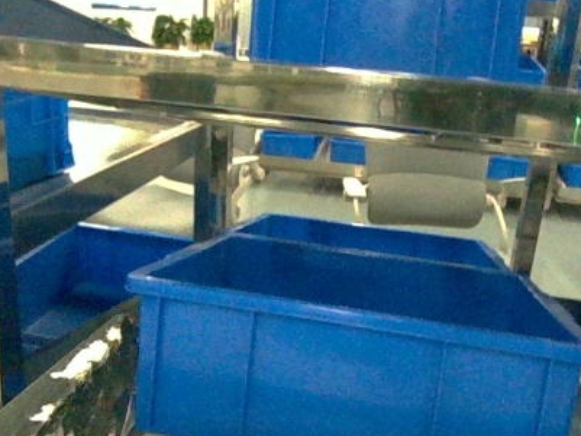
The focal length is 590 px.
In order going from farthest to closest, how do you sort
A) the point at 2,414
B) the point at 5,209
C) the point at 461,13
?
the point at 461,13 → the point at 5,209 → the point at 2,414

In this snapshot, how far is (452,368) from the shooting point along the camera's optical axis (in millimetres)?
559

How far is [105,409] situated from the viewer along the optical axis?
0.292 feet

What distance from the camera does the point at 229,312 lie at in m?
0.593

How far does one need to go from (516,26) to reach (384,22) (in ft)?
0.511

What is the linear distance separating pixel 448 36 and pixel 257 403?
472mm

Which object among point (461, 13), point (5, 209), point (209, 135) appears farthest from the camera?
point (209, 135)

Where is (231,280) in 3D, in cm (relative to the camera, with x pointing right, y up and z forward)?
(-9.3, -10.0, 95.0)

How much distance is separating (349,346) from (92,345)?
505 millimetres

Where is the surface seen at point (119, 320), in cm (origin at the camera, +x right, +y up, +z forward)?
(-2.7, -1.7, 9.6)

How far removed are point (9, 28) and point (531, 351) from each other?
1.887 feet

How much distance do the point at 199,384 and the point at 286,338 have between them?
108 mm

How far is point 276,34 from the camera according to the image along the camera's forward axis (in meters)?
0.731

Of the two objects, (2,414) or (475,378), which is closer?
(2,414)

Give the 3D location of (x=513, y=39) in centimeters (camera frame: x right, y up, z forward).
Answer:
(26.4, 21.1, 66.6)

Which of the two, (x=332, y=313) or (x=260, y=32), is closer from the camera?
(x=332, y=313)

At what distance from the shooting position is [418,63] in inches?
27.52

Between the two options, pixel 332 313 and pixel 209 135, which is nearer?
pixel 332 313

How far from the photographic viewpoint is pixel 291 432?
1.984ft

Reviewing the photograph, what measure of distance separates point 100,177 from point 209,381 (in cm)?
38.8

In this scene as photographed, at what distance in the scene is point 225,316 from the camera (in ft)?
1.951

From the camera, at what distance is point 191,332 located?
23.87 inches

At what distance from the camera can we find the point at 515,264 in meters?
1.138
